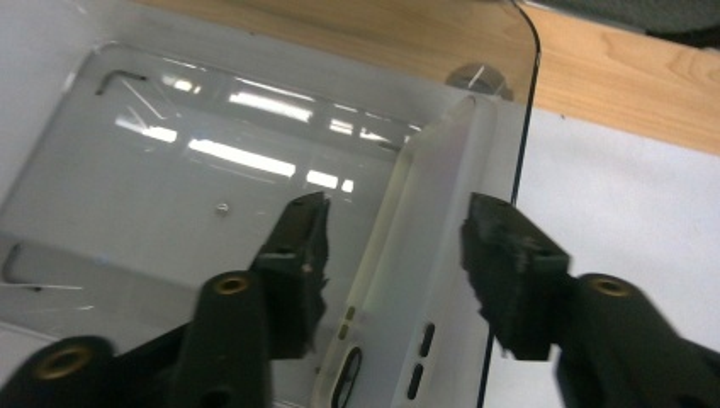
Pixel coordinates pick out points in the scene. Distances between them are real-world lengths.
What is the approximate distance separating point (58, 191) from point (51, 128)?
38 mm

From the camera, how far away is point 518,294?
72 millimetres

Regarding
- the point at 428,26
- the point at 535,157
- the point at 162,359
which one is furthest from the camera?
the point at 428,26

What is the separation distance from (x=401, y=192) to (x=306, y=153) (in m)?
0.058

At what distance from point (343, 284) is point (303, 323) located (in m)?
0.119

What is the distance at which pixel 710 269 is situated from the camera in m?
0.208

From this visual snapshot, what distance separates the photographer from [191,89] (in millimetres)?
216

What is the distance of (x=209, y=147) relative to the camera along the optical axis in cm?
20.8

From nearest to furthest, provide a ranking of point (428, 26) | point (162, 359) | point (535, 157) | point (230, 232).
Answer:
1. point (162, 359)
2. point (230, 232)
3. point (535, 157)
4. point (428, 26)

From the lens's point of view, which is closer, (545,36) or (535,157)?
(535,157)

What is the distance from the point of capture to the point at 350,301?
7.55 inches

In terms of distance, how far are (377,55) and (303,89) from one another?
63 millimetres

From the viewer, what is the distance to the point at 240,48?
224mm

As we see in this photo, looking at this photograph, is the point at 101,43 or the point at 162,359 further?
the point at 101,43

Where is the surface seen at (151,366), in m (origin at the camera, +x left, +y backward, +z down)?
(0.036, -0.063, 0.028)

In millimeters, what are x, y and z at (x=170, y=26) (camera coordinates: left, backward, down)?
(116, -226, -110)

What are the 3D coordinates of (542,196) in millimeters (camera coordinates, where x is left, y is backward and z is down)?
(-107, -213, -5)

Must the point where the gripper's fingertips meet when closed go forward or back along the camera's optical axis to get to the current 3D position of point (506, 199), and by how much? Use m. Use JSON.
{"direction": "back", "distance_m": 0.018}

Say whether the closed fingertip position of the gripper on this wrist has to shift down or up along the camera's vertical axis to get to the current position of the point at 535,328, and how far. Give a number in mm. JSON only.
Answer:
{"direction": "down", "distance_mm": 17}

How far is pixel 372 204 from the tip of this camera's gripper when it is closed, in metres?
0.093

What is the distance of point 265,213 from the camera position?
20.1 centimetres

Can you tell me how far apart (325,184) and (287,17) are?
12.9 centimetres

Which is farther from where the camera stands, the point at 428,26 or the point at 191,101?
the point at 428,26

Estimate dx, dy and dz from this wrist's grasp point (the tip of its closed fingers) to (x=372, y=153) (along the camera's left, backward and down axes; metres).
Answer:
(0.001, -0.100, -0.037)

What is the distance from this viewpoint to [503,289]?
77mm

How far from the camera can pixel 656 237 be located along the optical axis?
0.211 meters

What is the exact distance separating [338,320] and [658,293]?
0.581 feet
